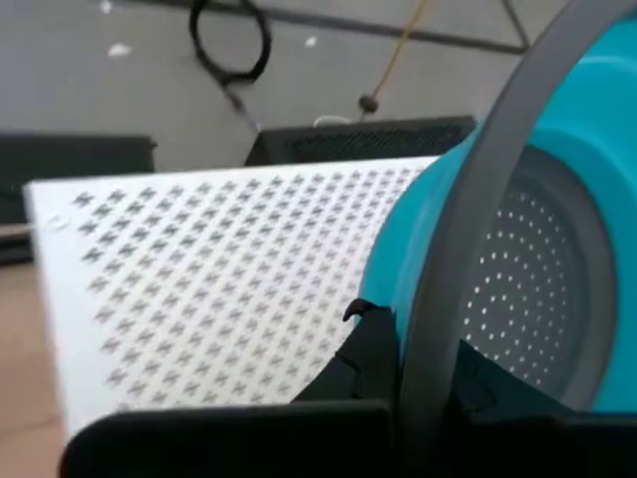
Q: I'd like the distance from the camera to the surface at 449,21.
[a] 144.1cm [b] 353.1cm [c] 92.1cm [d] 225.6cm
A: d
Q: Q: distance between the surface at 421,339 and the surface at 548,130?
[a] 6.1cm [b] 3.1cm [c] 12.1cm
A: c
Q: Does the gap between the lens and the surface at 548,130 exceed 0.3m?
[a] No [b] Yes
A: a
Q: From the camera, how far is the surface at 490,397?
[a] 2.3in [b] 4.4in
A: a
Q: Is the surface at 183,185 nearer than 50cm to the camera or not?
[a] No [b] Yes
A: b
